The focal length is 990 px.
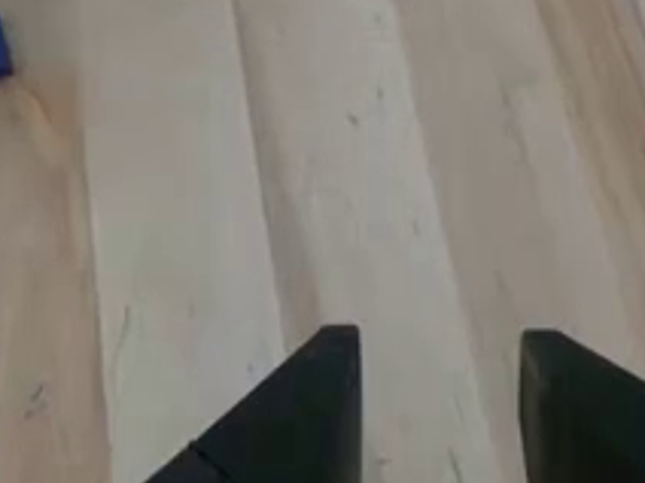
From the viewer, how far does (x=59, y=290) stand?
239 mm

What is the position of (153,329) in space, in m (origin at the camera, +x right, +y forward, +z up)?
(-0.040, 0.239, -0.021)

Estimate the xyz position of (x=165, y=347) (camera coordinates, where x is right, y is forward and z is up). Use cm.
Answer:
(-3.7, 23.7, -2.5)

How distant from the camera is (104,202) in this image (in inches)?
9.80

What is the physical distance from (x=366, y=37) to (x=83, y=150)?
0.09 metres

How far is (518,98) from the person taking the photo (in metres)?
0.28

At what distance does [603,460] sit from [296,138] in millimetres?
192

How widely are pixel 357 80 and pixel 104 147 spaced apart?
2.78 inches

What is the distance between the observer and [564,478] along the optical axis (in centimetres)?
8.9

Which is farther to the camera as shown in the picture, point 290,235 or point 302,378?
point 290,235

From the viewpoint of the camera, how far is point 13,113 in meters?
0.25

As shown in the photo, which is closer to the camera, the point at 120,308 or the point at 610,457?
the point at 610,457

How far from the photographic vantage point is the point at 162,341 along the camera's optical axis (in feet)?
0.78

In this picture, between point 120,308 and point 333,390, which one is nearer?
point 333,390

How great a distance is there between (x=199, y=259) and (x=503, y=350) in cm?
7.9

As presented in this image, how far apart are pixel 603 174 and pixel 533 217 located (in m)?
0.03

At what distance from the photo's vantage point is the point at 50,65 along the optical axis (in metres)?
0.26

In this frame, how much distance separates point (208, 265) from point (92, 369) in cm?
3.7

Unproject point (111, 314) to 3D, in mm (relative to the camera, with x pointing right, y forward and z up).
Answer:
(-50, 238, -17)

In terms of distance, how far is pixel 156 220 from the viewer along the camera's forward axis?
9.79 inches

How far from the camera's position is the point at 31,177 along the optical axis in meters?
0.25
